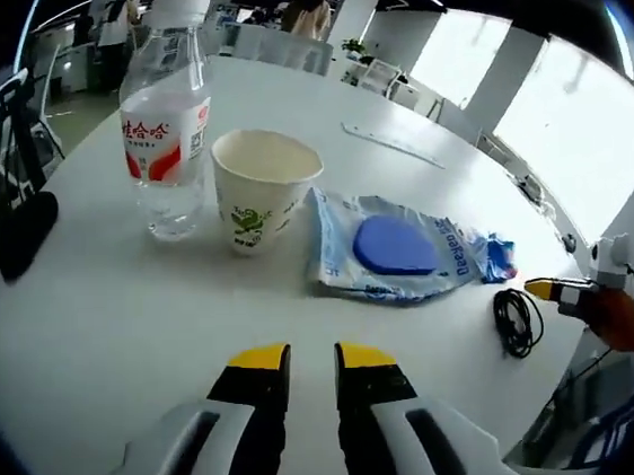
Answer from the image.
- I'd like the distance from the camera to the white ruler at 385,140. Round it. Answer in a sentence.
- The camera sees the white ruler at 385,140 at a depth of 0.47 metres.
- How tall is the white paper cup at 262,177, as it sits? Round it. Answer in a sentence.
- The white paper cup at 262,177 rises 0.08 metres from the table.
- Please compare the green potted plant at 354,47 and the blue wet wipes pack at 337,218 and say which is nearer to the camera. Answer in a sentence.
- Measured from the camera, the closer of the green potted plant at 354,47 and the blue wet wipes pack at 337,218 is the blue wet wipes pack.
